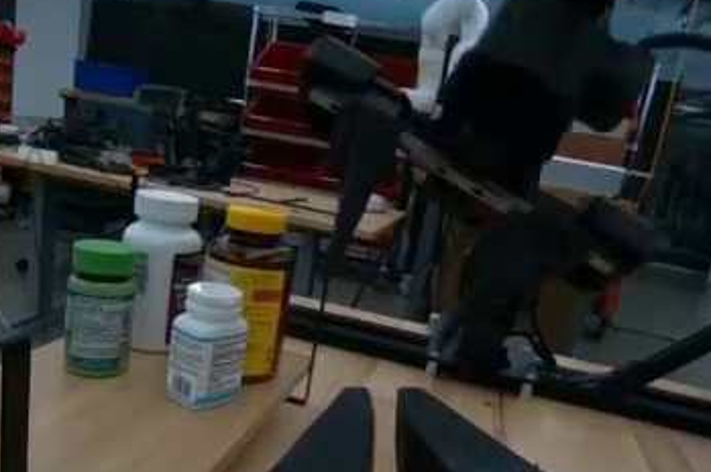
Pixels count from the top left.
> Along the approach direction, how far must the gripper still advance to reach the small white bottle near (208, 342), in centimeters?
32.0 cm
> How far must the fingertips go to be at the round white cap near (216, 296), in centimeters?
35.5 cm
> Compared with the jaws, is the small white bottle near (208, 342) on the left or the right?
left
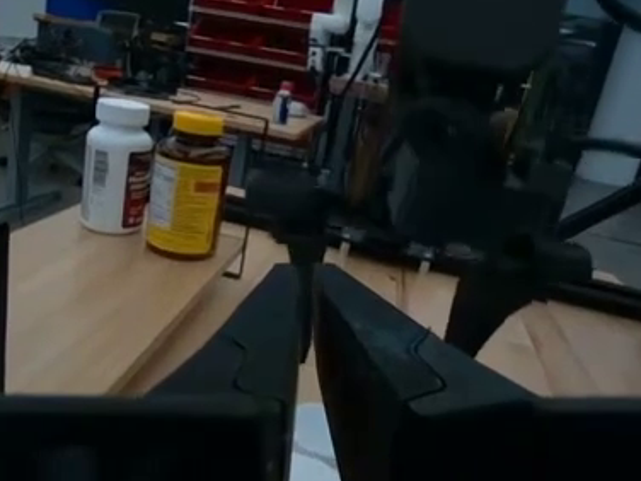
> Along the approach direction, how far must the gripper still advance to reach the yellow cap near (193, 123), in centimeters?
39.8 cm
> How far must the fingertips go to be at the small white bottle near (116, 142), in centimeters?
45.0 cm
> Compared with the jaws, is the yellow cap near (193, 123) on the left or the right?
left
